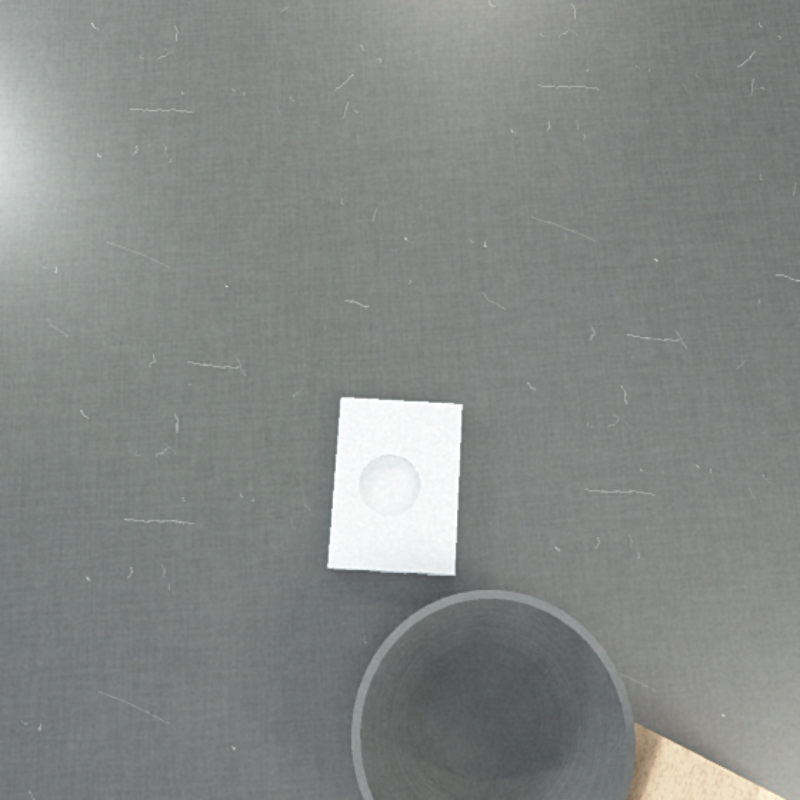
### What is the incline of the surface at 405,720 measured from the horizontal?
49°

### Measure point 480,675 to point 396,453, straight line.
117mm

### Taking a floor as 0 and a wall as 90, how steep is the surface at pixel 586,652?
73°

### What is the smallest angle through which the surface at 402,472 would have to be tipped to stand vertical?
90°

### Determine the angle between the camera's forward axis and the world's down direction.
14°

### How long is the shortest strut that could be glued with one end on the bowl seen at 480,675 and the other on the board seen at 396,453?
27mm

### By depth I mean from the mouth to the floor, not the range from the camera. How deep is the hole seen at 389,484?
4mm

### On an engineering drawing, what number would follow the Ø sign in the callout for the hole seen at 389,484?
32mm

